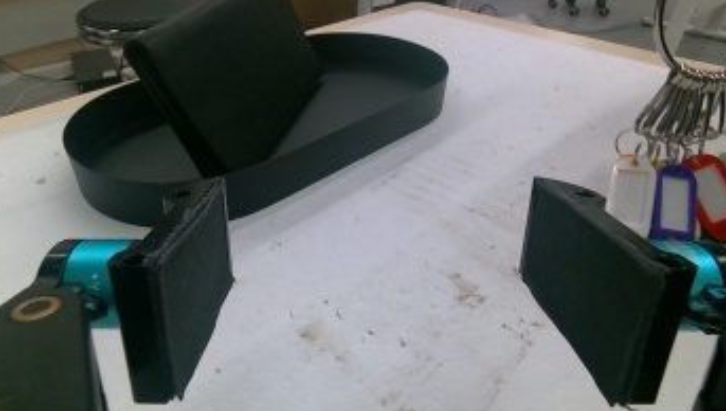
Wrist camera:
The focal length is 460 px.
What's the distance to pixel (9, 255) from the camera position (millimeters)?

218

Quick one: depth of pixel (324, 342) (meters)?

0.19

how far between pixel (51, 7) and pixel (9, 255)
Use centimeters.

165

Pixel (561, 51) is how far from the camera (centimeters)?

50

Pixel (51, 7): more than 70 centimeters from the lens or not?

Yes

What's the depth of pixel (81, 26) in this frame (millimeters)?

973

